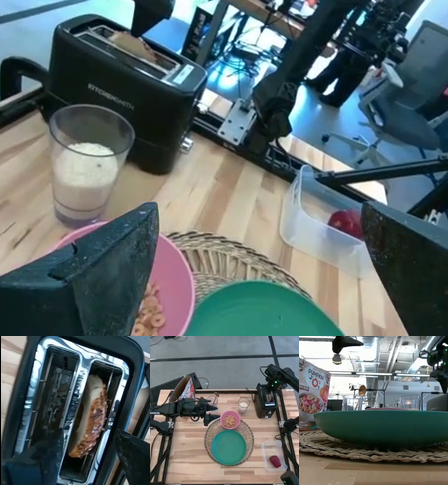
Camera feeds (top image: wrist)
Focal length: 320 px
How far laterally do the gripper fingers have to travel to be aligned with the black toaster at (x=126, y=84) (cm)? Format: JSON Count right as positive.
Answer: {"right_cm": -15.9}
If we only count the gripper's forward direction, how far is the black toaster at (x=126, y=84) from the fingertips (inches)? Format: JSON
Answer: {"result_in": 14.1}
